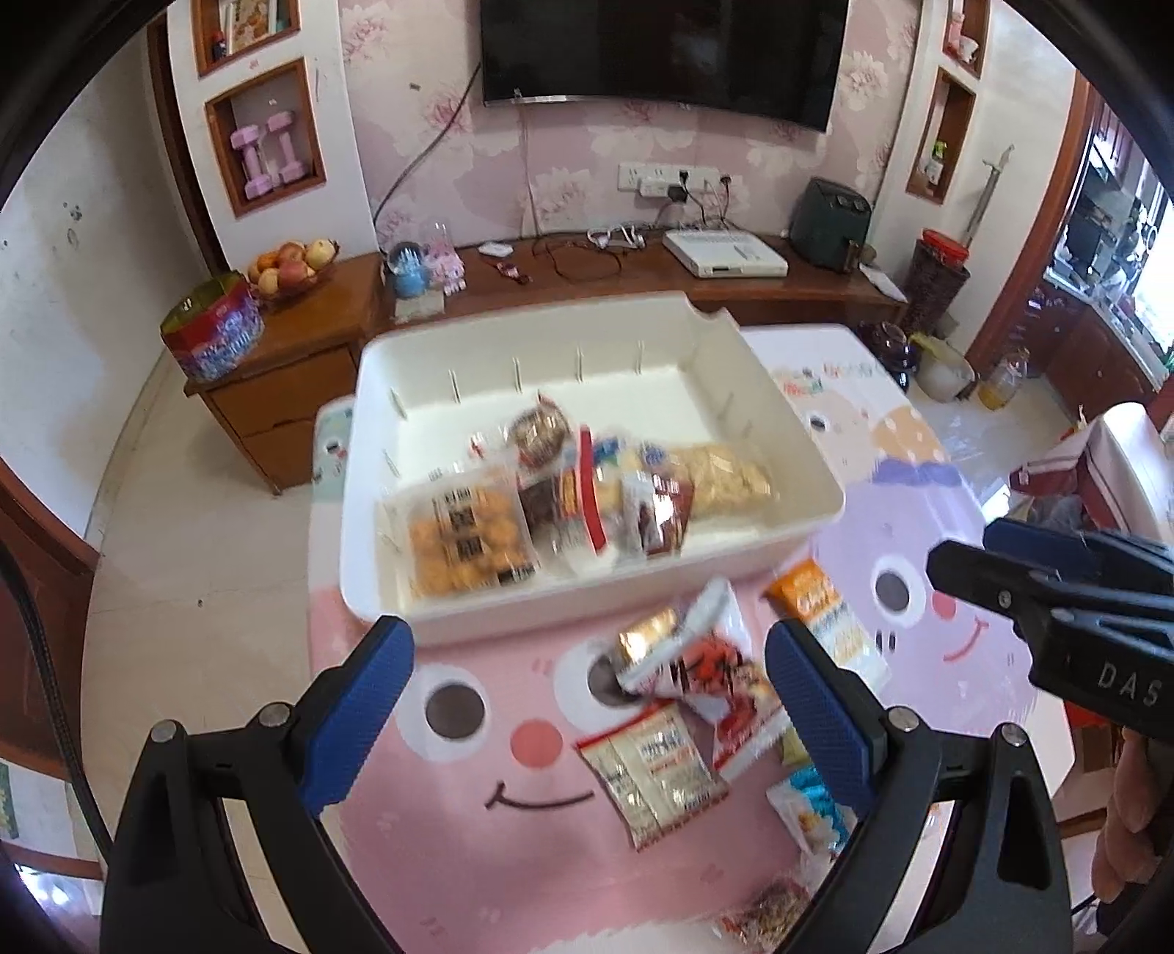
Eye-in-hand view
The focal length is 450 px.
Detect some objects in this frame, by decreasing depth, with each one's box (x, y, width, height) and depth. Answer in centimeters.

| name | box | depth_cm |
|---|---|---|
| white power strip | [617, 162, 104, 33] | 111.3 |
| dark green air fryer | [790, 178, 82, 95] | 110.3 |
| fruit bowl | [248, 239, 92, 68] | 78.5 |
| white plastic bin | [340, 293, 504, 352] | 43.7 |
| red white snack bag | [470, 393, 103, 83] | 35.4 |
| red white snack bag | [620, 471, 73, 87] | 31.1 |
| red white snack bag | [519, 427, 93, 148] | 30.2 |
| orange white snack packet | [766, 558, 125, 136] | 29.8 |
| red white snack bag | [576, 702, 152, 149] | 24.3 |
| red white snack bag | [616, 578, 176, 204] | 23.4 |

